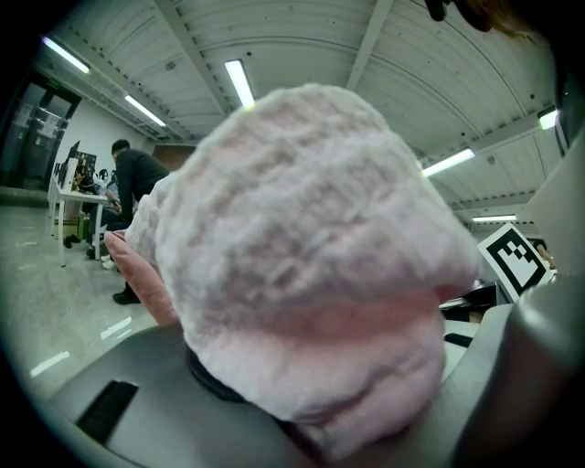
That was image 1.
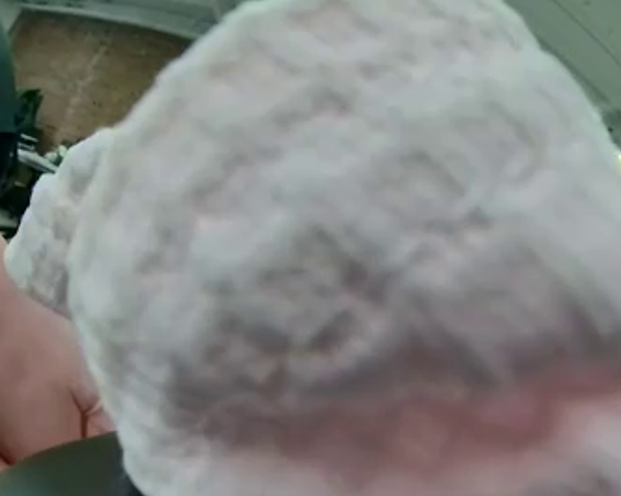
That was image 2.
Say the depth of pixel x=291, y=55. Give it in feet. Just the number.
0.2
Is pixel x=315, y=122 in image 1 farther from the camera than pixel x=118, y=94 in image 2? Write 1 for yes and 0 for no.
0
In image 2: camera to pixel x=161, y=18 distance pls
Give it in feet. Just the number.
8.1
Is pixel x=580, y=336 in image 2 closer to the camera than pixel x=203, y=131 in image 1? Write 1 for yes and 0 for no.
1
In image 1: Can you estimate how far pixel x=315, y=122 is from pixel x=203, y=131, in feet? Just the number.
14.6
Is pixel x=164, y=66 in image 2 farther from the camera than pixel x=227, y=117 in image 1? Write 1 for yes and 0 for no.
1
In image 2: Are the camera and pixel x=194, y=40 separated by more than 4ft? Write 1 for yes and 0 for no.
1
